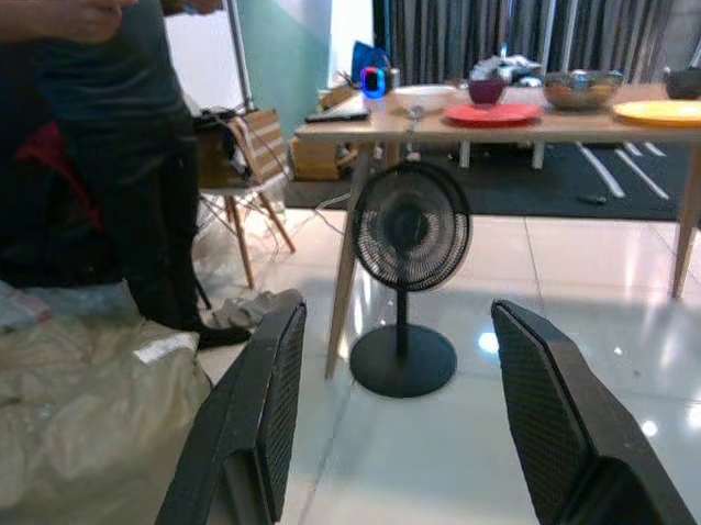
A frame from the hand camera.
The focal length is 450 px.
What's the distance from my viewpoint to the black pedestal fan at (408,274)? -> Estimated at 1.040 m.
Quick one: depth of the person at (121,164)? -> The camera is 0.947 m from the person at (121,164).
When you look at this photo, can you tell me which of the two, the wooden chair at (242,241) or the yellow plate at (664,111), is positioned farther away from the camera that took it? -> Probably the wooden chair.
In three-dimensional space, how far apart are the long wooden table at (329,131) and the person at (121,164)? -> Best guess: 0.450 m.
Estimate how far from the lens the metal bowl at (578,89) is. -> The metal bowl at (578,89) sits about 0.925 m away.
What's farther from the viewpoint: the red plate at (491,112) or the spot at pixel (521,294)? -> The spot at pixel (521,294) is deeper.
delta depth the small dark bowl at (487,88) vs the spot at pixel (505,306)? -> 0.881 m farther.
